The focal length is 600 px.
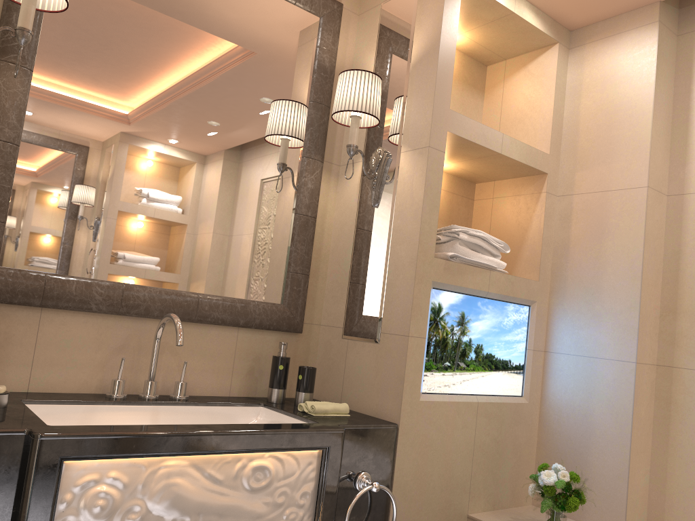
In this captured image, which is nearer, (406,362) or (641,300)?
(406,362)

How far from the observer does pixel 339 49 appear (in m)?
2.42

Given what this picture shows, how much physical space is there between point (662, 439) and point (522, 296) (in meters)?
0.70

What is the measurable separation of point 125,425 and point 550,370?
1.65 metres

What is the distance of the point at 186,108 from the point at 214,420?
1.02m

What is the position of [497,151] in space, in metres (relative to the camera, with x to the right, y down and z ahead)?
(0.56, -0.41, 2.25)

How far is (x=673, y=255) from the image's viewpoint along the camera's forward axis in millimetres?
2232

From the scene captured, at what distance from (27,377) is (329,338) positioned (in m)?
1.02

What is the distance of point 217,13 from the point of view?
2071 mm

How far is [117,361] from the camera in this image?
1.87 meters

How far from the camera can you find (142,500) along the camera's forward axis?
4.59 feet

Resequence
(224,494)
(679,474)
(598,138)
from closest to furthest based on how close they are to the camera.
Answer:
1. (224,494)
2. (679,474)
3. (598,138)

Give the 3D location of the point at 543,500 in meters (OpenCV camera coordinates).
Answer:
(0.66, 0.80, 2.01)

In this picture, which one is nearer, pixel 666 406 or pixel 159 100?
pixel 159 100

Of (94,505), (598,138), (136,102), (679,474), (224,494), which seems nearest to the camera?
(94,505)

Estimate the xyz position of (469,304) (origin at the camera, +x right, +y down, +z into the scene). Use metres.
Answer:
(0.44, 0.16, 2.18)

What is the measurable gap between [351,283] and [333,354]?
276mm

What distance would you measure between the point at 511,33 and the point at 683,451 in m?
1.72

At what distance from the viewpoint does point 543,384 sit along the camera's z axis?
240cm

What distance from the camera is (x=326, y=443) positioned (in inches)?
66.4

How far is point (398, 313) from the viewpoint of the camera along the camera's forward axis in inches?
79.4

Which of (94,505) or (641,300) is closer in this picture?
(94,505)

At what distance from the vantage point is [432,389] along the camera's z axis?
2.05 m
